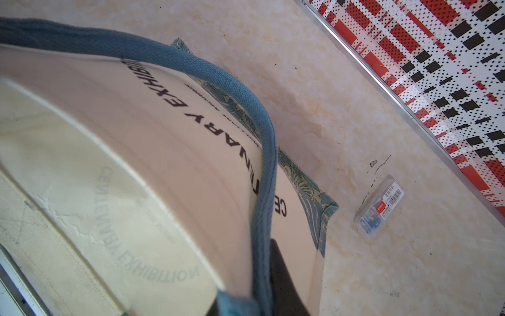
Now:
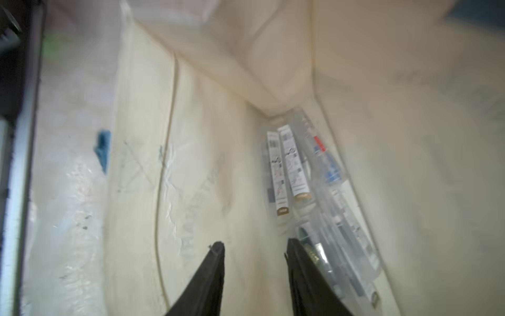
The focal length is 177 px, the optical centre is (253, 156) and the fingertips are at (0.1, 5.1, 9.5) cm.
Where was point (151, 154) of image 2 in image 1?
[22, 210]
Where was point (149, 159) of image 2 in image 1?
[24, 213]
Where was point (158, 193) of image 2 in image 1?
[55, 226]
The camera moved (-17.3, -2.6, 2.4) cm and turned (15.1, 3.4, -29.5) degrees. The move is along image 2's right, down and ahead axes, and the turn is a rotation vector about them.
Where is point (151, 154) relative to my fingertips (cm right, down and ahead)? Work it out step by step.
Match in image 1: (22, 210)
Lens distortion: small
Corrected for the turn = (22, 210) rotated by (-15.1, -3.4, 29.5) degrees = (-24, 125)
Parallax in x = -24 − 151 = -175 px
Pixels from centre = -24 − 253 = -277 px
Depth = (focal length × move right − pixels from centre × move ahead) / parallax = (177 × (-17.3) − (-277) × 2.4) / (-175) = (-3062.1 − (-664.8)) / (-175) = -2397.3 / (-175) = 13.7 cm
Right of the camera = (x − centre x) × depth / focal length = (151 − 253) × 13.7 / 177 = -7.9 cm
Down from the camera = (y − centre y) × depth / focal length = (154 − 156) × 13.7 / 177 = -0.2 cm
From the fingertips = (right, down, depth) − fingertips = (-7.9, -0.2, 13.7) − (0.1, 5.1, 9.5) = (-8.0, -5.3, 4.2) cm
Would closing now pinch that exact spot? no
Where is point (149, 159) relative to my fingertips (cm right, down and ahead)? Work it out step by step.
Match in image 1: (24, 213)
Lens distortion: small
Corrected for the turn = (24, 213) rotated by (-15.1, -3.4, 29.5) degrees = (-25, 129)
Parallax in x = -25 − 149 = -174 px
Pixels from centre = -25 − 253 = -278 px
Depth = (focal length × move right − pixels from centre × move ahead) / parallax = (177 × (-17.3) − (-278) × 2.4) / (-174) = (-3062.1 − (-667.2)) / (-174) = -2394.9 / (-174) = 13.8 cm
Right of the camera = (x − centre x) × depth / focal length = (149 − 253) × 13.8 / 177 = -8.1 cm
Down from the camera = (y − centre y) × depth / focal length = (159 − 156) × 13.8 / 177 = 0.2 cm
From the fingertips = (right, down, depth) − fingertips = (-8.1, 0.2, 13.8) − (0.1, 5.1, 9.5) = (-8.2, -4.9, 4.3) cm
Would closing now pinch that exact spot? no
